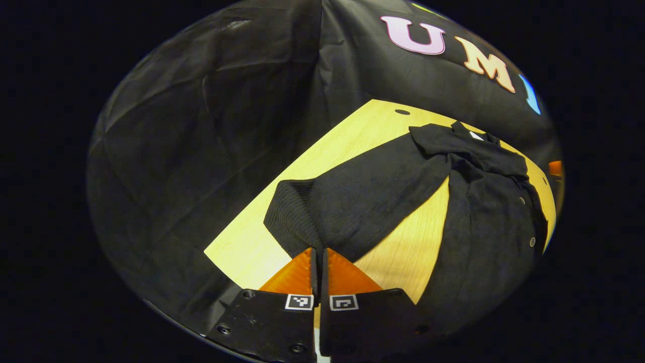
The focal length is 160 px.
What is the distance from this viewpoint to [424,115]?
42.0 centimetres

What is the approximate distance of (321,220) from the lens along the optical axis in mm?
169

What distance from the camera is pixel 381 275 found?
0.123 m

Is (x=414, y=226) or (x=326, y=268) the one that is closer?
(x=326, y=268)

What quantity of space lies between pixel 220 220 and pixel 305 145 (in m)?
0.573

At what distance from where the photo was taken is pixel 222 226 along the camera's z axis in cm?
43.3

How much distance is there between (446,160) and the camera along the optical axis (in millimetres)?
220

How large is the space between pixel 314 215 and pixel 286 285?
106mm

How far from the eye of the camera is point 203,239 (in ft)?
1.206

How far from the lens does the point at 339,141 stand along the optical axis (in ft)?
0.996

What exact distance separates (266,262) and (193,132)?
1.148 ft

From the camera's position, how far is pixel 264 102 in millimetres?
432

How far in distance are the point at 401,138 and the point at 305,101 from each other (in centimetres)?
56.0

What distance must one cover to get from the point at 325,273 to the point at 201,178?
1.312 feet

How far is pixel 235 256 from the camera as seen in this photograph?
0.481 feet

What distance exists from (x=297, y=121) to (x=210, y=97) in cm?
43.9

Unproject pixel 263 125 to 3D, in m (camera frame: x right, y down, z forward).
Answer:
(-0.195, -0.218, 0.476)

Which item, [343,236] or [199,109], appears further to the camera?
[199,109]

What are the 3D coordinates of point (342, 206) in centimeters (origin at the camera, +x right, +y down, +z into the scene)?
(2.4, 3.1, 18.1)

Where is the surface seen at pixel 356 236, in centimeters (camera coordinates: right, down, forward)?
(3.5, 6.3, 15.5)

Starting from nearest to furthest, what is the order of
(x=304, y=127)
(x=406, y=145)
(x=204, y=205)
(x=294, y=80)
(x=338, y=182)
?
(x=338, y=182), (x=406, y=145), (x=204, y=205), (x=294, y=80), (x=304, y=127)

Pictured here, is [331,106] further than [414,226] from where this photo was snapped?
Yes

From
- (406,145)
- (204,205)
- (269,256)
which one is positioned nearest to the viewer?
(269,256)
